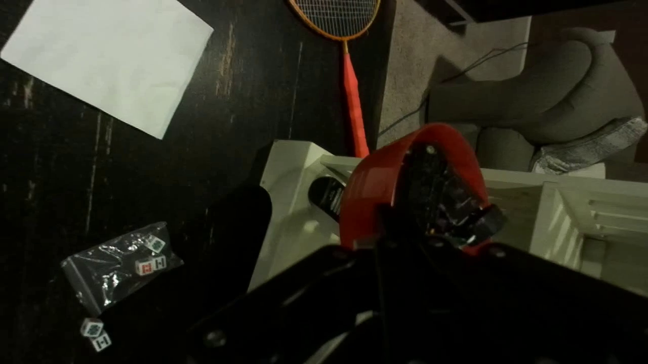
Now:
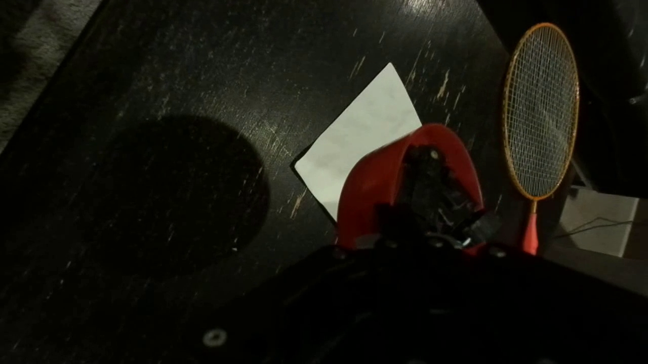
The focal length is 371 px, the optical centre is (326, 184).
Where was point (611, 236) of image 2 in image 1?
[509, 63]
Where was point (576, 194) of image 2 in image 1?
[465, 30]
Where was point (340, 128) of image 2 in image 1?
[49, 9]
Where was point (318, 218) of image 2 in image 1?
[64, 102]
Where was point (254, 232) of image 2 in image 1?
out of view
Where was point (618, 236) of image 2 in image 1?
[515, 61]
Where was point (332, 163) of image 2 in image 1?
[57, 45]
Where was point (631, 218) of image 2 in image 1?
[526, 39]
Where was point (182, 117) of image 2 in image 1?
out of view
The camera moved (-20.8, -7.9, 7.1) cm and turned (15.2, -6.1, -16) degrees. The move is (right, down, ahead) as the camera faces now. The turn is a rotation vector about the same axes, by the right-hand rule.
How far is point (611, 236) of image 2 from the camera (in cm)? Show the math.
Same point in image 1: (509, 63)
Lens distortion: small
Without the rotation = (509, 63) rotated by (-15.2, 6.1, 16) degrees = (568, 221)
Disparity in x = 568 - 611 = -43 px
Pixels from centre = 568 - 326 = 242 px
Depth = (focal length * move right - pixels from centre * move ahead) / disparity = (371 * (-20.8) - 242 * 7.1) / (-43) = (-7716.8 - 1718.2) / (-43) = -9435 / (-43) = 219.4 cm
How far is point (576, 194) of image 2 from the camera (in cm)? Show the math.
Same point in image 1: (465, 30)
Lens distortion: small
Without the rotation = (465, 30) rotated by (-15.2, 6.1, 16) degrees = (526, 178)
Disparity in x = 526 - 576 = -50 px
Pixels from centre = 526 - 326 = 200 px
Depth = (focal length * move right - pixels from centre * move ahead) / disparity = (371 * (-20.8) - 200 * 7.1) / (-50) = (-7716.8 - 1420) / (-50) = -9136.8 / (-50) = 182.7 cm
